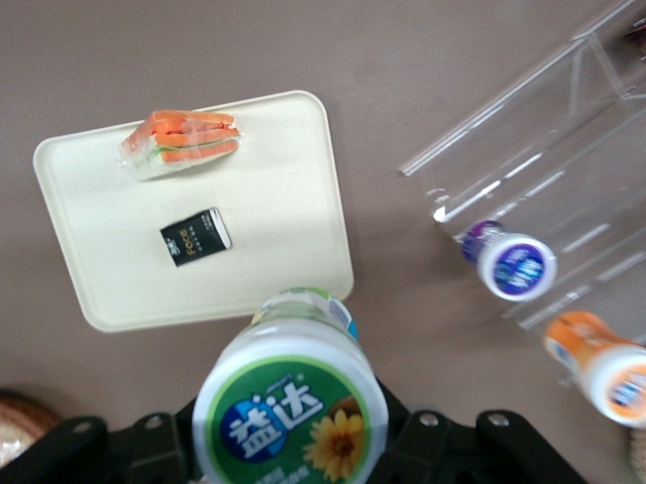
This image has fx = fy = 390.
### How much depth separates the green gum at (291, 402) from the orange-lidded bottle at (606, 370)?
approx. 0.164 meters

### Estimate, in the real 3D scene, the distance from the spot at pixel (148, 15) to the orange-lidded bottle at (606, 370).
approx. 0.570 meters

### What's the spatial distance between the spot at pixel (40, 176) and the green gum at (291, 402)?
approx. 0.557 meters

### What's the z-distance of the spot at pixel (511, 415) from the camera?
approx. 0.101 meters

